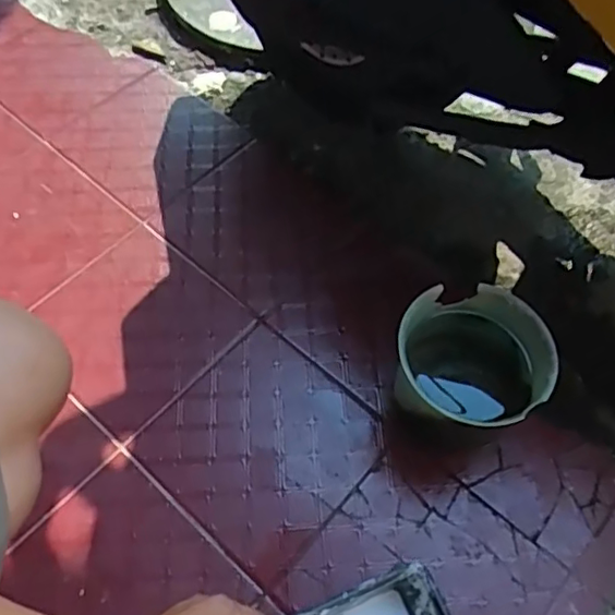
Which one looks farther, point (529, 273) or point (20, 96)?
point (20, 96)

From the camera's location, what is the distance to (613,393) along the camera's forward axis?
71.2 cm

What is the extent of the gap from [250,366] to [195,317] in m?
0.087

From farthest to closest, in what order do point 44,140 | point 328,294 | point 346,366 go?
1. point 44,140
2. point 328,294
3. point 346,366

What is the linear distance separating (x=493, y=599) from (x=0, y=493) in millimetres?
439

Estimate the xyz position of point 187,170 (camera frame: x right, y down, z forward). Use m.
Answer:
(-0.157, -0.179, 0.826)

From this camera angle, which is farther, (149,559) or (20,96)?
(20,96)

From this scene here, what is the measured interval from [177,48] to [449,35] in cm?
47.0

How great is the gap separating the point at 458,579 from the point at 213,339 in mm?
345

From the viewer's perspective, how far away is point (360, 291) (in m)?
0.784

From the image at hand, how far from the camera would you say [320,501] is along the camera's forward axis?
0.616 meters

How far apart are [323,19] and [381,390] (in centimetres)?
46.2

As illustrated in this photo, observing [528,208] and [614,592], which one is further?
[528,208]

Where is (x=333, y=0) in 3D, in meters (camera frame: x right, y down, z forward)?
(0.031, -0.367, 0.756)

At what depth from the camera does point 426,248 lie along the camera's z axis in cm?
81.9

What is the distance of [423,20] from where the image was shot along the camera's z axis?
2.307ft

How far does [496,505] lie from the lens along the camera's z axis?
0.621 metres

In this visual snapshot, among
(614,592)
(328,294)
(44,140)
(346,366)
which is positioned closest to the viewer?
(614,592)

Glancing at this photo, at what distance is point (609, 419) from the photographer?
0.689m

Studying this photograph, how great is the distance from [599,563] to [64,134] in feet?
2.668

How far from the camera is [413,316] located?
1.948 ft

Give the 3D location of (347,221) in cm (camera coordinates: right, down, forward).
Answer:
(5.2, -11.2, 83.1)

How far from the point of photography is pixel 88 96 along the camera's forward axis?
2.941 feet
